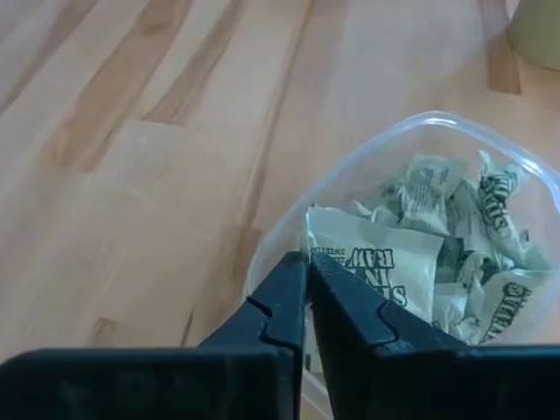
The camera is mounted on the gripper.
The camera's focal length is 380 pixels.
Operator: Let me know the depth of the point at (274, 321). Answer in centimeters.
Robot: around 6.6 cm
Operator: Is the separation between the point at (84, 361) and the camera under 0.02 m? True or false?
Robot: false
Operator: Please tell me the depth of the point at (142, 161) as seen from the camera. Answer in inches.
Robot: around 9.2 in
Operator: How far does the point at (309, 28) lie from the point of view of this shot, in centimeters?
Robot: around 30.9 cm
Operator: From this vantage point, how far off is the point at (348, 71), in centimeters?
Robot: around 27.8 cm
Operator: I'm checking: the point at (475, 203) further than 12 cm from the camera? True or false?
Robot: true
